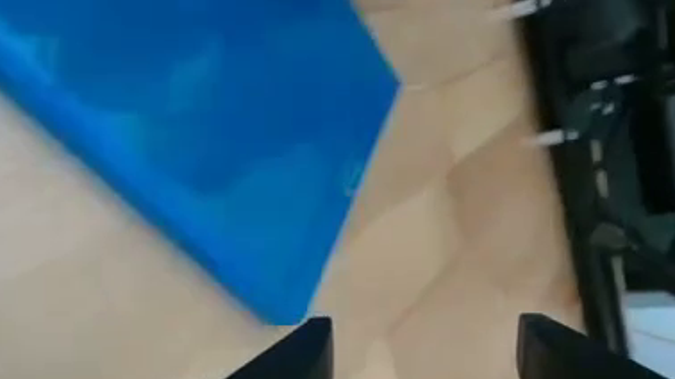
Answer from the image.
**Question:** I'd like to know the distance between the spot at (x=409, y=95) and the spot at (x=284, y=226). Answer in inches. No need to be exact.
**Answer:** 5

**Question:** What is the true 3D distance from the spot at (x=391, y=15) to the spot at (x=341, y=206)? Answer in inches. No need to be exact.
**Answer:** 5

**Question:** From where this photo was taken, how far away is the spot at (x=284, y=226)? Answer in inches. No need to be exact.
**Answer:** 9

**Question:** How far away from the viewer does the spot at (x=391, y=15) sit? Answer in inches. No need to be exact.
**Answer:** 13

**Question:** How much distance lies between the spot at (x=611, y=235) and the spot at (x=422, y=218), point to point? Answer in inches. No need to be exact.
**Answer:** 11

**Question:** Which is nearer to us in this shot, the spot at (x=154, y=210) or the spot at (x=611, y=235)?
**Answer:** spot at (x=154, y=210)

**Question:** Is the spot at (x=422, y=218) farther from the camera than the spot at (x=341, y=206)?
**Answer:** yes

**Question:** What's the range from the camera to the spot at (x=409, y=95)? Answer in inches. No need to be exact.
**Answer:** 13

